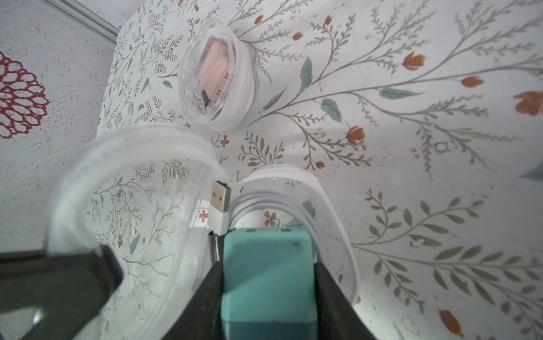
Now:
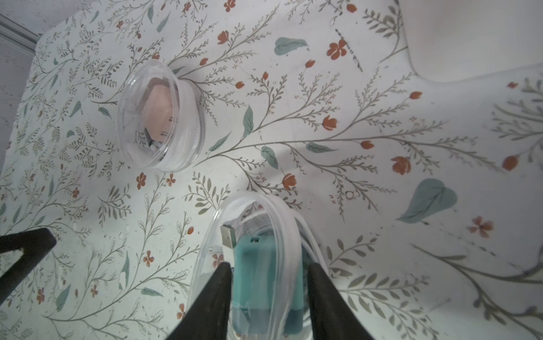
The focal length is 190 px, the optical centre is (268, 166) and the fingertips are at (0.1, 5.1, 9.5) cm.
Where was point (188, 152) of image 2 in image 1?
[242, 112]
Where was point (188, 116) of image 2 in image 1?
[242, 76]
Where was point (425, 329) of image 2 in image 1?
out of view
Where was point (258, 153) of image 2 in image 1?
[318, 106]
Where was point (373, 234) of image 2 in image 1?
[477, 196]
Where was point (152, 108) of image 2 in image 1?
[209, 67]
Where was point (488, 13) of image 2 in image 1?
out of view
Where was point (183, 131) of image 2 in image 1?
[237, 91]
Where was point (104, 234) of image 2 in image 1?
[166, 191]
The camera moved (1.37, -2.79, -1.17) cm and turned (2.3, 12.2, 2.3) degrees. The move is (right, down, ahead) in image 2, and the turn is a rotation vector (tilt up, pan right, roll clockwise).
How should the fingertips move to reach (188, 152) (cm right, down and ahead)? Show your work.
Same point in image 1: (242, 112)
Lens distortion: small, but non-square pixels can throw off triangulation
Estimated depth: about 18.2 cm
Right of the camera = (x - centre x) * depth / focal length = (188 - 268) * 18.2 / 190 = -7.7 cm
Down from the camera = (y - centre y) * depth / focal length = (152 - 166) * 18.2 / 190 = -1.3 cm
From the fingertips = (right, down, depth) - fingertips = (-7.7, -1.3, 18.2) - (0.1, 5.1, 9.5) = (-7.8, -6.4, 8.7) cm
Between the fingers? no
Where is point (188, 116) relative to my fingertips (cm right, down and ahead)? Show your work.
Same point in image 1: (242, 76)
Lens distortion: small, but non-square pixels can throw off triangulation
Estimated depth: about 17.8 cm
Right of the camera: about -7.6 cm
Down from the camera: about -4.4 cm
From the fingertips = (right, down, depth) - fingertips = (-7.6, -4.4, 17.8) - (0.1, 5.1, 9.5) = (-7.7, -9.5, 8.3) cm
Between the fingers? no
